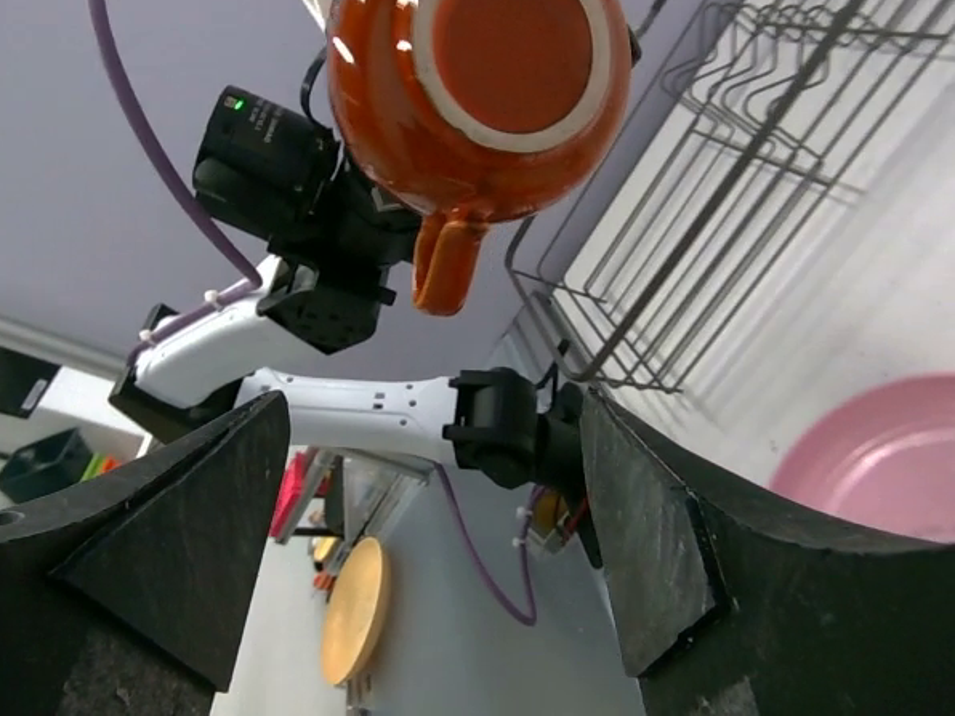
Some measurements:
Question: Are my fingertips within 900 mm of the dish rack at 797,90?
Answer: Yes

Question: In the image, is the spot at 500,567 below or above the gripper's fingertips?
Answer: Below

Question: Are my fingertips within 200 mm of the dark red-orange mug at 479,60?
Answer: Yes

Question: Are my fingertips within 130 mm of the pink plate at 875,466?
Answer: No

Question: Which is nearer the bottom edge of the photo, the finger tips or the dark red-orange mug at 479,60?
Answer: The finger tips

